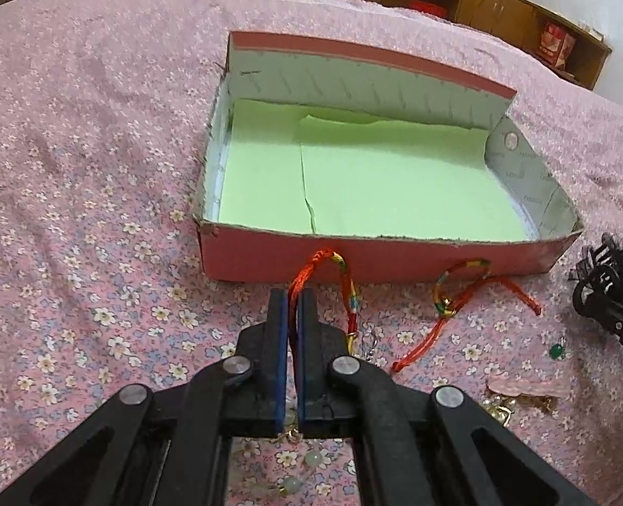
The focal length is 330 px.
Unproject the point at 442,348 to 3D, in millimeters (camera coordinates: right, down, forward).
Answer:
(76, 57, 177)

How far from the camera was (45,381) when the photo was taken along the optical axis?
118 millimetres

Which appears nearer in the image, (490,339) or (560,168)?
(490,339)

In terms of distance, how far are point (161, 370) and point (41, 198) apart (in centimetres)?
16.5

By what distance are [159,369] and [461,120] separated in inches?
12.61

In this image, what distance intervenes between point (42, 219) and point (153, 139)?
108 mm

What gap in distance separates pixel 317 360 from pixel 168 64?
39.3cm

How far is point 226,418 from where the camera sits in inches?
2.63

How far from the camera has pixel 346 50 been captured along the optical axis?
22.2cm

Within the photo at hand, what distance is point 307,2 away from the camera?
0.780m

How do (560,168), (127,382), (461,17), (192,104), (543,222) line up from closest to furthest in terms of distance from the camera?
(127,382)
(543,222)
(192,104)
(560,168)
(461,17)

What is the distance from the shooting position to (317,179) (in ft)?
0.782

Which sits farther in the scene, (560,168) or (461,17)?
(461,17)

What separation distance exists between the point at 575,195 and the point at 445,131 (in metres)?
0.184

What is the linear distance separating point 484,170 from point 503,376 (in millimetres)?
211

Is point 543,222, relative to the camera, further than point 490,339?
Yes

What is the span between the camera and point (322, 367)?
8.3 centimetres

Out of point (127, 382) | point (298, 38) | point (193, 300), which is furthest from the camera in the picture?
point (298, 38)

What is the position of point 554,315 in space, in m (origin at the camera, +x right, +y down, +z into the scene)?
(0.186, 0.052, 0.201)

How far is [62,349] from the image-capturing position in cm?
13.2

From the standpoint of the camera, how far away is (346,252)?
16.0cm

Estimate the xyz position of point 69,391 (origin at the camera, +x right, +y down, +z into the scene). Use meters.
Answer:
(-0.116, 0.072, 0.120)

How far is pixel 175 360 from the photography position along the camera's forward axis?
0.489 ft
